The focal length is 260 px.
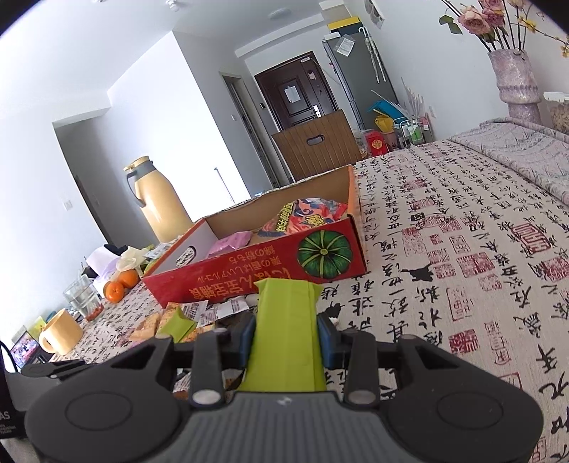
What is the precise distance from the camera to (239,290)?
33.3 cm

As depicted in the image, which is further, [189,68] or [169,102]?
[169,102]

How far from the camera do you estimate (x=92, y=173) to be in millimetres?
3287

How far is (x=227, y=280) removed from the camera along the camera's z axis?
32.7 centimetres

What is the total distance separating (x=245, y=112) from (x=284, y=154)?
304.5 centimetres

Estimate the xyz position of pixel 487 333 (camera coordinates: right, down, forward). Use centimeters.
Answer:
(15.0, 5.6, 14.9)

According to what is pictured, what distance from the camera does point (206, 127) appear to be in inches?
105.83

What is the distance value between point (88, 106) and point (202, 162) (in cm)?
188.9

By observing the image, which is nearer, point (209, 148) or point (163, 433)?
point (163, 433)

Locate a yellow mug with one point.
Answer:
(59, 331)

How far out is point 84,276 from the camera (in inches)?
20.32

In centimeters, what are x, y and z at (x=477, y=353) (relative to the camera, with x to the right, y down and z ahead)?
(13.5, 6.8, 14.1)

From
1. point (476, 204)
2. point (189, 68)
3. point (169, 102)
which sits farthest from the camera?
point (169, 102)

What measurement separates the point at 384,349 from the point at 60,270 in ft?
9.460

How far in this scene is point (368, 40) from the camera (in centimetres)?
215.0

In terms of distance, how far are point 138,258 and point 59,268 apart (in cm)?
219.2

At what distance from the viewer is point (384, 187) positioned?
47.9 cm

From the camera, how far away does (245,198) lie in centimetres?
308.7
